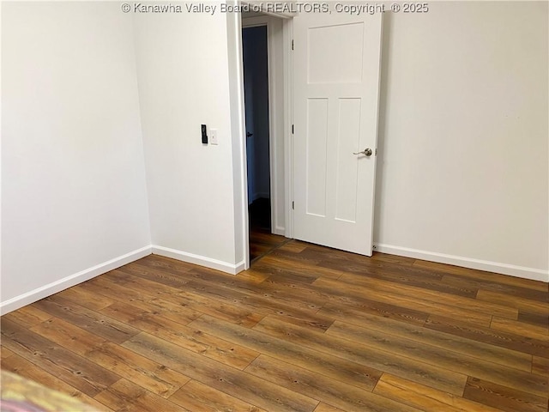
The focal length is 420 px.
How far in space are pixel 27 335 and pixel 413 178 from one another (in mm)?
2999

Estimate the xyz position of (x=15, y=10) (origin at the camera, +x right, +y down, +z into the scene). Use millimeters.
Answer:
(-1611, -1216, 2631)

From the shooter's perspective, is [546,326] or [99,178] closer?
[546,326]

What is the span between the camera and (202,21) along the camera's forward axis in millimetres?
3010

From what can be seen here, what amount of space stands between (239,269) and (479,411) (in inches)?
78.1

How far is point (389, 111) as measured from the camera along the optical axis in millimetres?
3488

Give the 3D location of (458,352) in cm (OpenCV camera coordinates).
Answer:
(102, 81, 235)

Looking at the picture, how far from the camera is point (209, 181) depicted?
334 centimetres

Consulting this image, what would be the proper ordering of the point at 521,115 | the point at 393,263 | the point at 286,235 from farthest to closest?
1. the point at 286,235
2. the point at 393,263
3. the point at 521,115

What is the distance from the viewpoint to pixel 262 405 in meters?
1.97

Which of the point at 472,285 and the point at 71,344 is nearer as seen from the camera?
the point at 71,344

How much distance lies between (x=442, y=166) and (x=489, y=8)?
1.16 metres

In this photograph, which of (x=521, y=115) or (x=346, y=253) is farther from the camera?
(x=346, y=253)

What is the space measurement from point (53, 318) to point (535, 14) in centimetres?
379

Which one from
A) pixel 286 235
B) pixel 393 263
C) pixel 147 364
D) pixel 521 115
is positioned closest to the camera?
pixel 147 364

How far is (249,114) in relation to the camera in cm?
539

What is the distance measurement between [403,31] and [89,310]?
3096 mm

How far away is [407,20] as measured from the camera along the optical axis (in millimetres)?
3258

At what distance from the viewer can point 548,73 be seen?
2.88 meters

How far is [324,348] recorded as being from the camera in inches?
94.7

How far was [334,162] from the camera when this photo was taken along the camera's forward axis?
3.69m

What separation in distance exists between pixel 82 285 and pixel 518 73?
3552 mm

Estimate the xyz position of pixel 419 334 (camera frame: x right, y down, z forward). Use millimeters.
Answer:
(871, 769, 2531)
